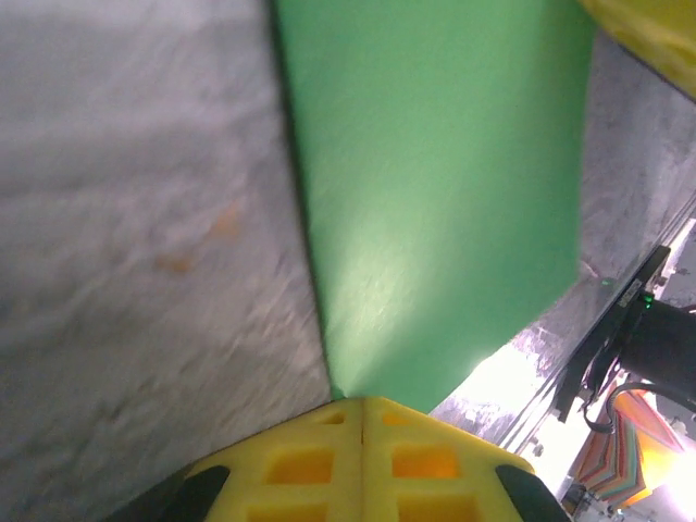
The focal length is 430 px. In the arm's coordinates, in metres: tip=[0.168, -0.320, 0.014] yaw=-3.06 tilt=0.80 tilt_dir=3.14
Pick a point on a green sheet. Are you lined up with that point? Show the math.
Green sheet: pixel (438, 109)
Where the gripper would land if it went straight down: (350, 415)
Offset right in the picture ~ 0.021 m
Offset up in the picture ~ 0.062 m
Picture right, in the arm's axes = (cos(yaw), sin(yaw)) = (cos(-3.06), sin(-3.06)) = (-0.997, -0.082)
Picture up, in the arm's axes = (-sin(yaw), cos(yaw)) = (0.082, -0.997)
Move = offset right * picture right + offset up * picture up = 0.021 * (-0.997, -0.082) + 0.062 * (0.082, -0.997) = (-0.016, -0.064) m
New position = tip + move = (0.168, -0.320) + (-0.016, -0.064) = (0.152, -0.384) m
Length of the move = sqrt((-0.016)**2 + (-0.064)**2) = 0.066 m
Lined up (within 0.02 m)? 0.066 >= 0.02, so no
